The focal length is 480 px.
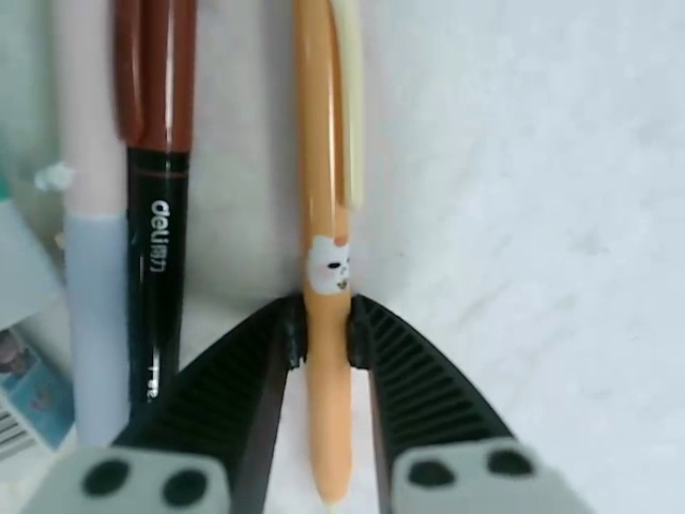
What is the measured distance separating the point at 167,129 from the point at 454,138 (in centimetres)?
7.1

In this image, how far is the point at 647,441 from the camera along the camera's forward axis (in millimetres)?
164

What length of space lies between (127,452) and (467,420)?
2.34 inches

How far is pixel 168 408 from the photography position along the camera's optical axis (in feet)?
0.30

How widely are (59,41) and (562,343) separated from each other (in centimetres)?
15.3

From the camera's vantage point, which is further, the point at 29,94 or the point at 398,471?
the point at 29,94

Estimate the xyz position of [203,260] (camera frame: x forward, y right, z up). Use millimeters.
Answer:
(131, -41, -1)

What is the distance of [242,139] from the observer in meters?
0.12

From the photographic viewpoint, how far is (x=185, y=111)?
4.33 inches

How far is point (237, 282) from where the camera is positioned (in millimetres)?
134

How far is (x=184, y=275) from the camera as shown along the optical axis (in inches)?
5.22

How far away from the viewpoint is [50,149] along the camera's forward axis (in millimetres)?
115

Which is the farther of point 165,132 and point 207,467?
point 165,132

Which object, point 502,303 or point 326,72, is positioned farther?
point 502,303

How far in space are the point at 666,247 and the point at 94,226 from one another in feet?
0.51

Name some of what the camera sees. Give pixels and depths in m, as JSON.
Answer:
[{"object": "brown-and-black pen", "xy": [155, 162], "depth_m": 0.110}, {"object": "orange pen", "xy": [324, 192], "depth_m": 0.120}, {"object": "pale pen", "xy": [90, 214], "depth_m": 0.111}]

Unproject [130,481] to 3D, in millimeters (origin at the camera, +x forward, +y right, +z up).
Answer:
(73, -34, -34)

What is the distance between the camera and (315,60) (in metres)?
0.11
